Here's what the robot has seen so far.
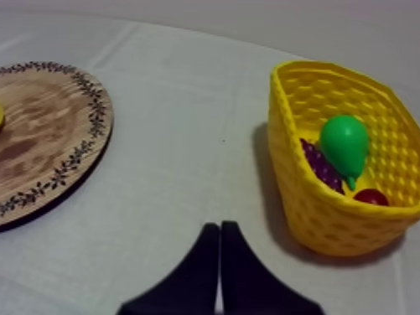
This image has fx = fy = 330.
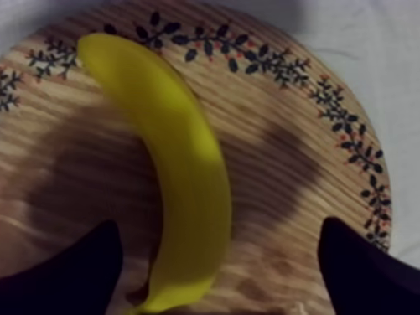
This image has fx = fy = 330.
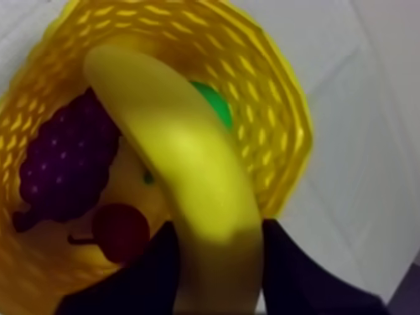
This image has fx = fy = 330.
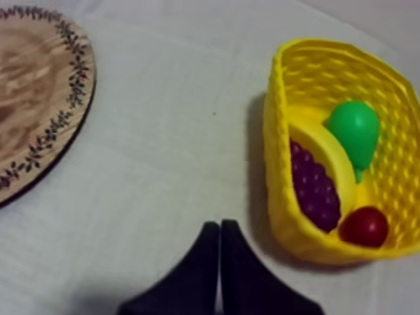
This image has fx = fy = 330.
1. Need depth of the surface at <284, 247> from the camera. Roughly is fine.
274 mm
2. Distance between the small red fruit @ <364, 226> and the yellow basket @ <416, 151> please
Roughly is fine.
107 mm
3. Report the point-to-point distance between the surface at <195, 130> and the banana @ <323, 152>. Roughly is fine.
135 mm
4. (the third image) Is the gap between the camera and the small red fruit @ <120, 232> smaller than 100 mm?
no
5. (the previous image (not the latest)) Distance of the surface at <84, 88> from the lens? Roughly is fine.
199 mm
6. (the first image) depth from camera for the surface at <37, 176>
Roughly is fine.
309 mm
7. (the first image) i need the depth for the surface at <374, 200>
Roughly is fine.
297 mm
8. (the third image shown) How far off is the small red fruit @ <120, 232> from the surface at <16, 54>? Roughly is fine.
156 mm
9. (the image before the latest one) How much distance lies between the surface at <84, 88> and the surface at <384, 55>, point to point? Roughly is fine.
374 mm
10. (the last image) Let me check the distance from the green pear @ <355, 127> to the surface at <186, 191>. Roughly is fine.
190 mm
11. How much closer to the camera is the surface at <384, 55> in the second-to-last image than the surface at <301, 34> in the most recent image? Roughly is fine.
78 mm
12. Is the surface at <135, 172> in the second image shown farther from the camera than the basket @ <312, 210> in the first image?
no
